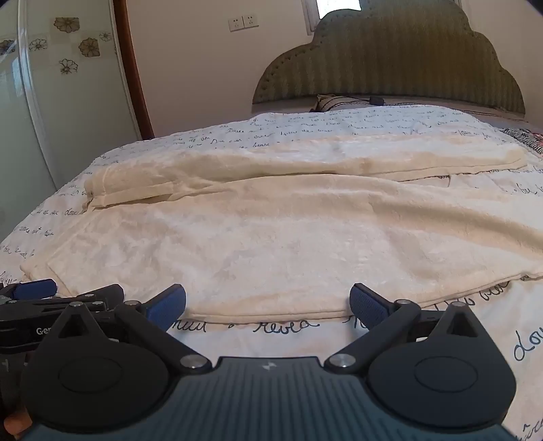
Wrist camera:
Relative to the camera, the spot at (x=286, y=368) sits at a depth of 0.055 meters.
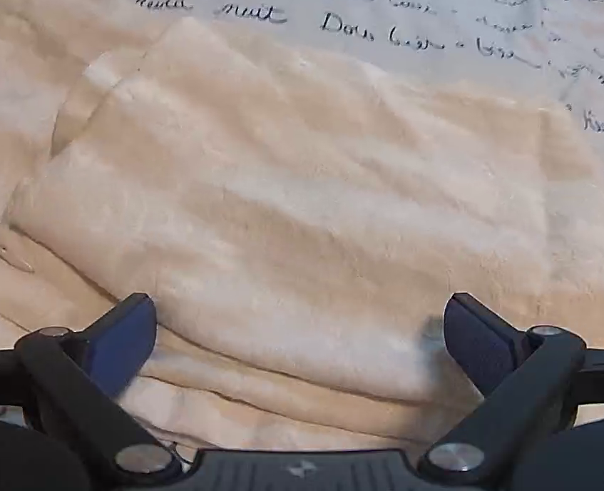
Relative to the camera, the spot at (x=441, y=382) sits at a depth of 0.155 meters.
